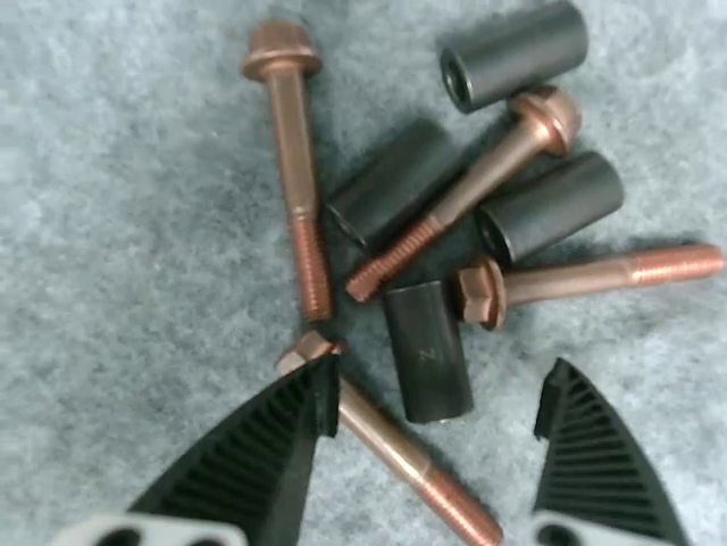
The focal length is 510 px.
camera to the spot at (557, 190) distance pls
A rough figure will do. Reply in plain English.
Close to 12 cm.
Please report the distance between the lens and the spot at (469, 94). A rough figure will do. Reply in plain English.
I'd estimate 13 cm.
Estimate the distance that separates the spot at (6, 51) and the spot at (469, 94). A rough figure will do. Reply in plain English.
It's about 12 cm.
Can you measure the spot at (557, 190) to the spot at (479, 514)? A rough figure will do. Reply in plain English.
About 8 cm, straight-line.
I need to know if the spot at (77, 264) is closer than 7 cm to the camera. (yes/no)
No.
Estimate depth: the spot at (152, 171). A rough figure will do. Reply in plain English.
About 13 cm from the camera.
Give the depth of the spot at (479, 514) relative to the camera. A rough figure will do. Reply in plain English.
Roughly 13 cm.
